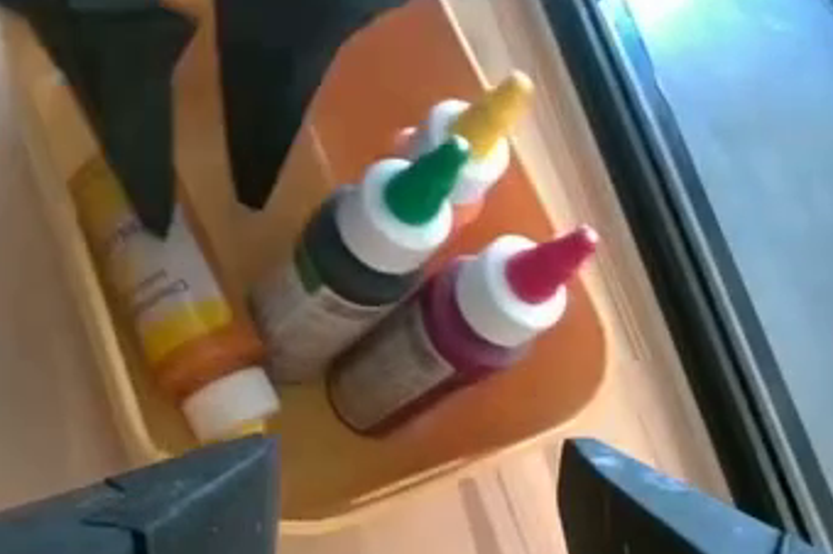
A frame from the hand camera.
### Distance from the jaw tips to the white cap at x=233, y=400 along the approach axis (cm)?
12

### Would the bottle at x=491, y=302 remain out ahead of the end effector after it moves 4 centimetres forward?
Yes.

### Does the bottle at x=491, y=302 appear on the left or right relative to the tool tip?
right

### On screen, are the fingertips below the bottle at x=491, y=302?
Yes.

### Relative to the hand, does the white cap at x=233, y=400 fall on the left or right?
left

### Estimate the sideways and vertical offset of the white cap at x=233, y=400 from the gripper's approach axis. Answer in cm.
left: 5; down: 5

